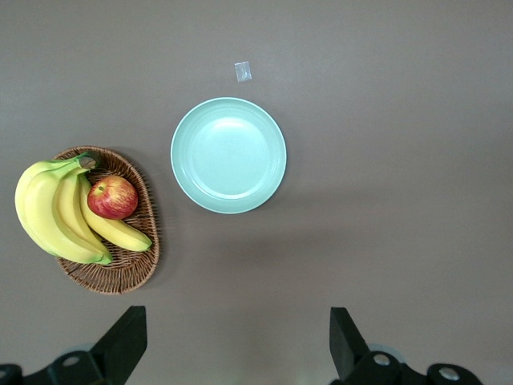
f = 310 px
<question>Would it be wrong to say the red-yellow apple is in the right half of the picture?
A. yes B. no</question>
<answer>A. yes</answer>
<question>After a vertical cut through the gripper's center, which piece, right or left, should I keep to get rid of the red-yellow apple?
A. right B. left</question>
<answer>A. right</answer>
